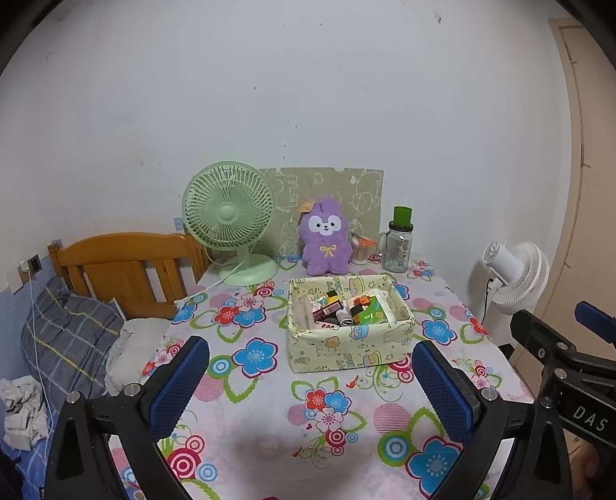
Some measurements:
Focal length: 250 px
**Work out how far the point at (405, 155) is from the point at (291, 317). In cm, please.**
Close to 62.3 cm.

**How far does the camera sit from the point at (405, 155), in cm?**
Somewhere near 69.4 cm.

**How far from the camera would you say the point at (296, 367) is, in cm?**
35.7 cm.

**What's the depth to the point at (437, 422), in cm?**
Roughly 25.6 cm.

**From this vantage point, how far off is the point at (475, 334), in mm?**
I'd say 420 mm.

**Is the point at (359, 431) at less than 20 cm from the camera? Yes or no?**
No.

